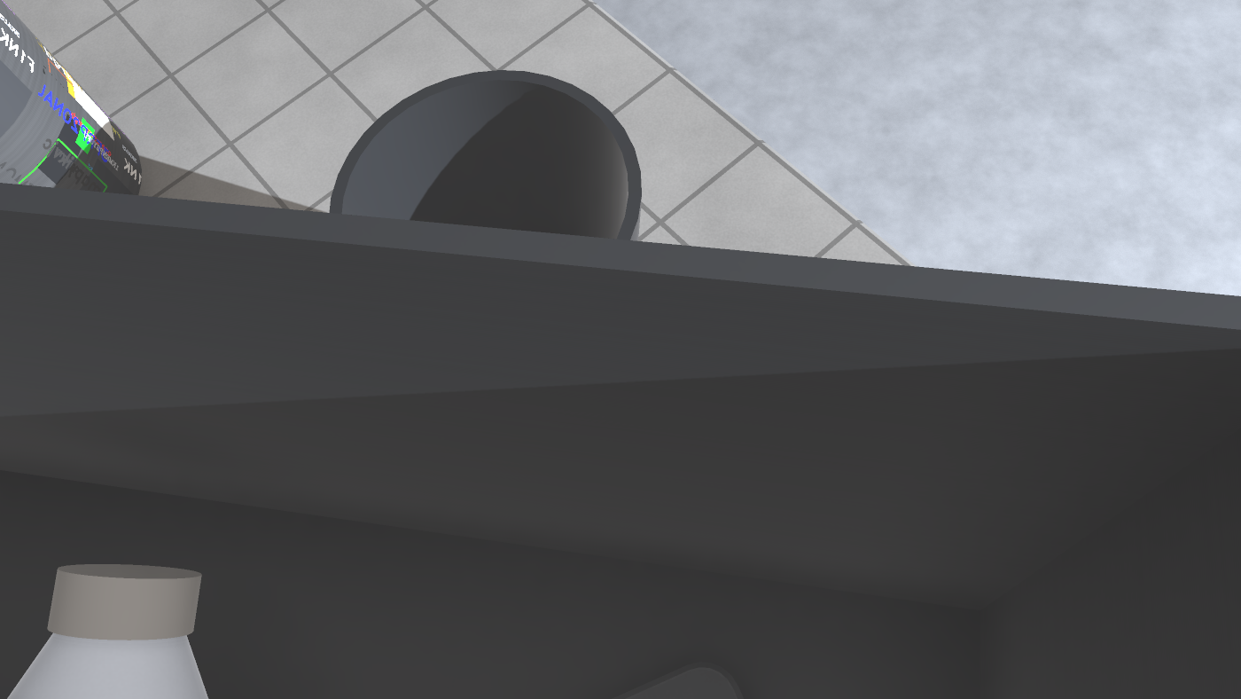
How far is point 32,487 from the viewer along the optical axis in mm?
294

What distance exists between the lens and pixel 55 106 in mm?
291

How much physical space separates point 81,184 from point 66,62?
0.095 meters

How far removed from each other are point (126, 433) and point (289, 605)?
0.072m

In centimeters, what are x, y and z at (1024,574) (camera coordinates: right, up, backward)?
(8.8, -4.9, -21.1)

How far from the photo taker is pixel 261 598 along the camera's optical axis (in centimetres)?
27.2

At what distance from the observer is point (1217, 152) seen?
52.15 inches

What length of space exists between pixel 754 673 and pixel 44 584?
20.5cm

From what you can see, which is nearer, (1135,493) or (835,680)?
(1135,493)

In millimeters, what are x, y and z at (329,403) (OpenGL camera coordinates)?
(-54, -10, -179)

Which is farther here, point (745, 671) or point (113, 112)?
point (113, 112)

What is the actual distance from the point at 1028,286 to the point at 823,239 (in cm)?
20.1

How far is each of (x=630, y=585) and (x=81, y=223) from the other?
6.92 inches

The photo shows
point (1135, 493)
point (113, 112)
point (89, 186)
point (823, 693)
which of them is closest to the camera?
point (1135, 493)

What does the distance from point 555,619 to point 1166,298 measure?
19.2 centimetres

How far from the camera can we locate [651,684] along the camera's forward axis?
9.67 inches

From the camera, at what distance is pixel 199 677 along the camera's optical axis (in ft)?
0.737

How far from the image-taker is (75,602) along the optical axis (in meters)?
0.208

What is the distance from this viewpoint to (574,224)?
27.1 cm

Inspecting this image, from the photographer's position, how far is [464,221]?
267mm

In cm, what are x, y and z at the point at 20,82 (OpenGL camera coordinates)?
(-17.2, 7.6, -27.6)

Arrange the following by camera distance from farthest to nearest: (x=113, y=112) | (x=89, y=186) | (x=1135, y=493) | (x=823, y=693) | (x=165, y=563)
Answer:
(x=113, y=112), (x=89, y=186), (x=165, y=563), (x=823, y=693), (x=1135, y=493)
